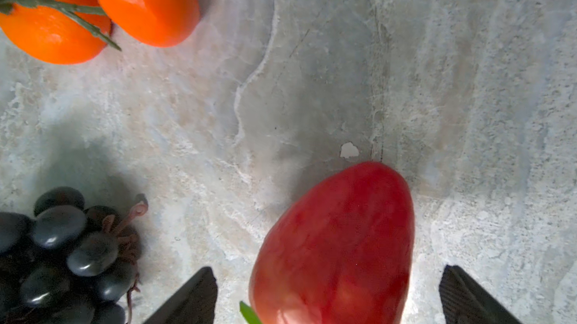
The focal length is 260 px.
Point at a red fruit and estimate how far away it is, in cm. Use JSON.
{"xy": [331, 272], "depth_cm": 8.3}
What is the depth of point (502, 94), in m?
0.112
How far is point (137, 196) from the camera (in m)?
0.147
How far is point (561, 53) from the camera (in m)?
0.107
